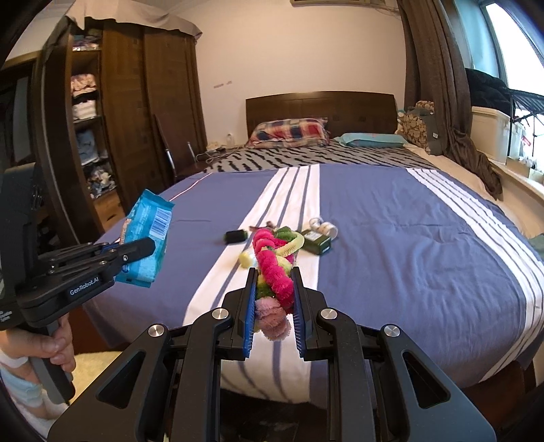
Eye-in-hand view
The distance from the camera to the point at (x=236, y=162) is 51.7 inches.
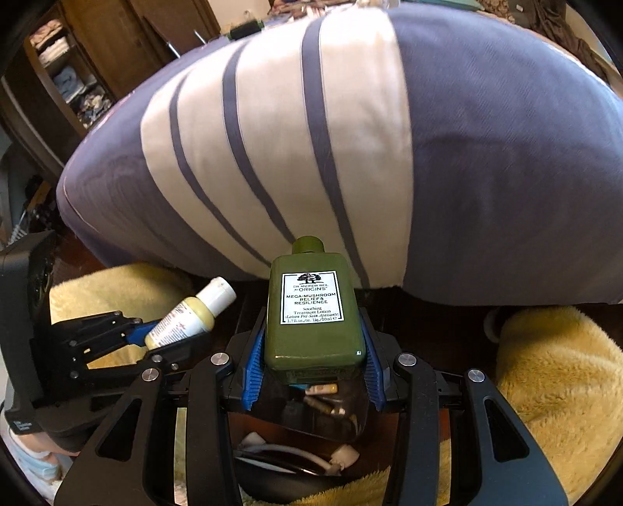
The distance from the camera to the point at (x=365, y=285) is 10.6 inches.
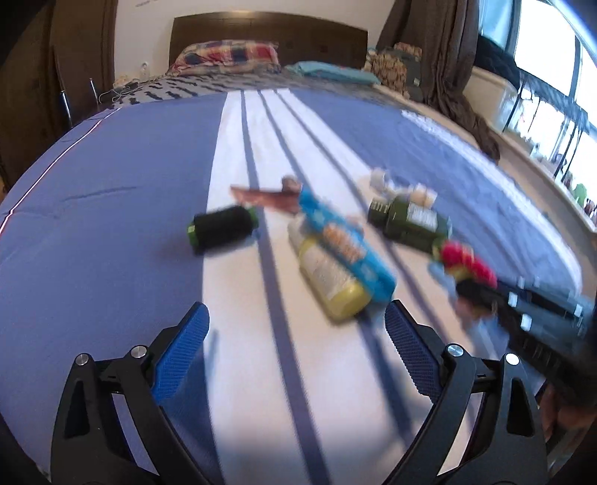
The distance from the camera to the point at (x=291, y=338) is 5.0 inches.
